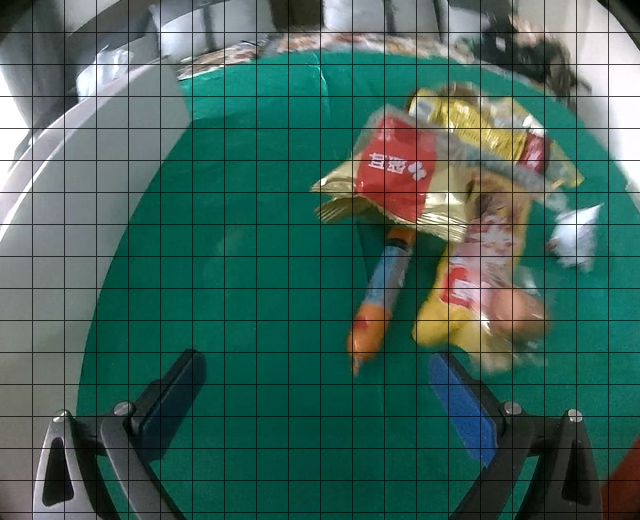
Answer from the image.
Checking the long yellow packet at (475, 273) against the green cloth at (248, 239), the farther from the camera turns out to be the green cloth.
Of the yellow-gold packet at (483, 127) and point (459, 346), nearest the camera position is point (459, 346).
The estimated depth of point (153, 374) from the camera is 4.6 in.
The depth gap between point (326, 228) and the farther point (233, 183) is 1.1 in.
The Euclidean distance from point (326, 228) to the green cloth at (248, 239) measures 1.9 in.
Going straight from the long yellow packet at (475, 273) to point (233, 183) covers 6.8 in.
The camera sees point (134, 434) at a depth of 1.9 in.
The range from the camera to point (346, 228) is 6.3 in.
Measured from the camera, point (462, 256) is 5.0 in away.
